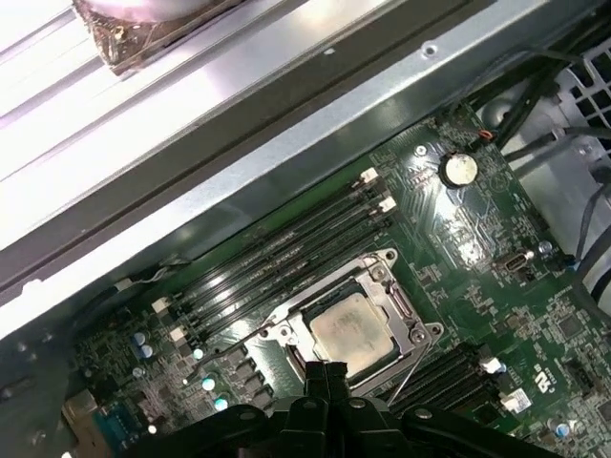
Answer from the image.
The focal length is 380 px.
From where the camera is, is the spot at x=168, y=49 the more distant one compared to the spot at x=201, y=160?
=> Yes
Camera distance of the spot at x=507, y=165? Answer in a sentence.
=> From where the picture was taken, the spot at x=507, y=165 is about 24.2 cm away.
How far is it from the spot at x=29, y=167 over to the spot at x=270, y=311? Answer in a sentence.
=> The real-world distance between the spot at x=29, y=167 and the spot at x=270, y=311 is approximately 20.2 cm.
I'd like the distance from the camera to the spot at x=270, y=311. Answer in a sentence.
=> The picture puts the spot at x=270, y=311 at a depth of 24.1 cm.
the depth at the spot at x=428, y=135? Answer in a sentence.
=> The spot at x=428, y=135 is at a depth of 24.3 cm.
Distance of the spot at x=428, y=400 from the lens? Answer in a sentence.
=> The distance between the lens and the spot at x=428, y=400 is 23.6 cm.
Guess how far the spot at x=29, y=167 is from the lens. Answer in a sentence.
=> The distance between the camera and the spot at x=29, y=167 comes out to 26.7 cm.
